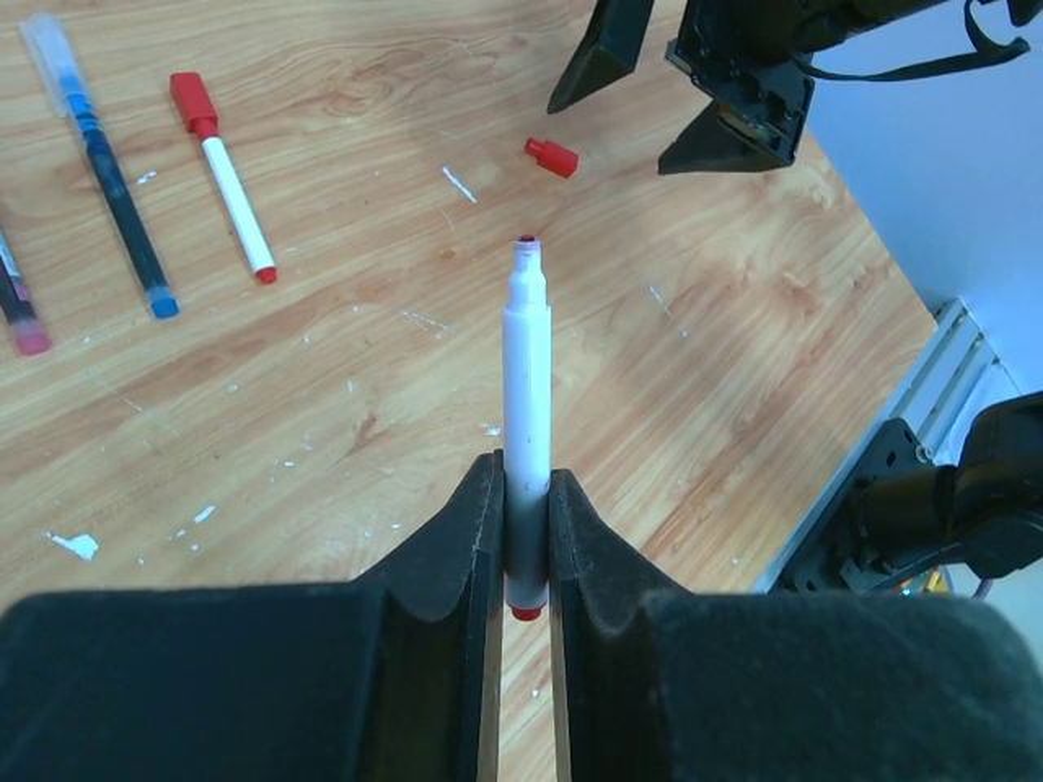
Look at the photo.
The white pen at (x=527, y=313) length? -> About 76 mm
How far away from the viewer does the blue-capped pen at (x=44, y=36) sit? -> About 272 mm
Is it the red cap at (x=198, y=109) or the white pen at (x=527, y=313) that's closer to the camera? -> The white pen
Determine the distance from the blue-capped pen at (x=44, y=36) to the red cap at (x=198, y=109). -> About 64 mm
